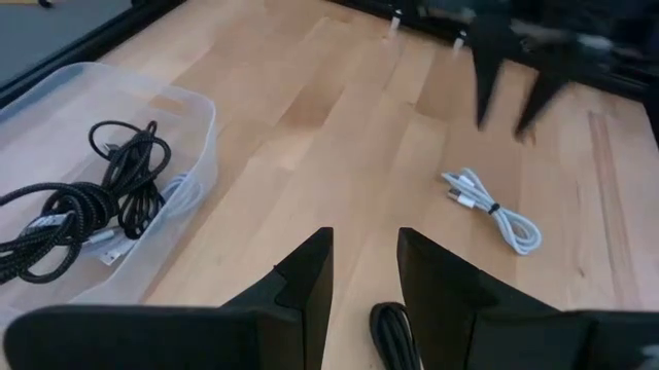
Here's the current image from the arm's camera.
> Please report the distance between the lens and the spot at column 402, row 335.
~26.2 centimeters
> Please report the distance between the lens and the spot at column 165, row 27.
~48.9 centimeters
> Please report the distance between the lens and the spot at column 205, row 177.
~30.6 centimeters
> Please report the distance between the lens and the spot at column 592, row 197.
~39.4 centimeters
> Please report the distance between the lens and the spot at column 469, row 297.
~6.3 centimeters
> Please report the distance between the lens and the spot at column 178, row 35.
~48.1 centimeters
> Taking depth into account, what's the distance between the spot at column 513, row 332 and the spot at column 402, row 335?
~23.5 centimeters
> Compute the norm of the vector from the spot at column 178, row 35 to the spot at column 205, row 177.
~29.6 centimeters
